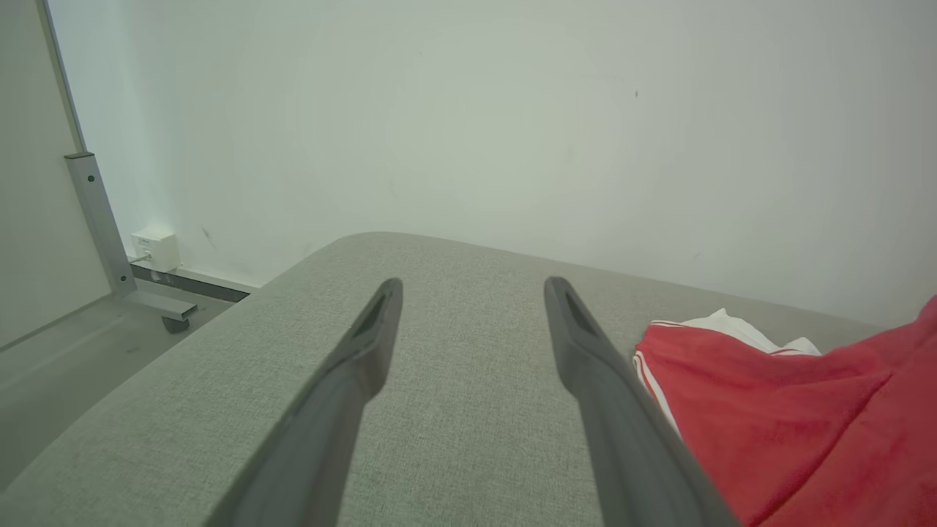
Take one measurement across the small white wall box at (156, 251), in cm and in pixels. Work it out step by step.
Real size ~ 10.8 cm
Opposite edges: (151, 228), (161, 271)
Size in the image = sqrt((161 - 151)**2 + (271 - 228)**2) = 44 px
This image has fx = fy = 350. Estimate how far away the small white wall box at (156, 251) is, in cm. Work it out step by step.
Depth = focal length * real size / size in the image = 350 * 10.8 / 44 = 85.9 cm
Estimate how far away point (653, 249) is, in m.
0.651
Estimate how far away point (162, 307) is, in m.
0.743
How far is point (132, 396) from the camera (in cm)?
25.0
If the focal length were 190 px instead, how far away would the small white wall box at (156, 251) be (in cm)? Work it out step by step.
Depth = focal length * real size / size in the image = 190 * 10.8 / 44 = 46.6 cm
